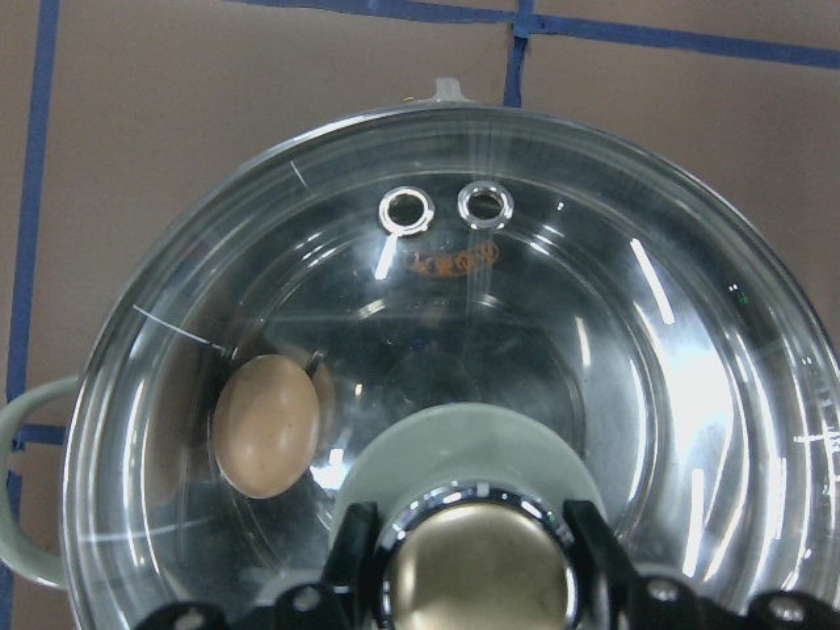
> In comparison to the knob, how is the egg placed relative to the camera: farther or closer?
Farther
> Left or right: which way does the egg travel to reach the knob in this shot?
Right
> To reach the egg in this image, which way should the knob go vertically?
Up
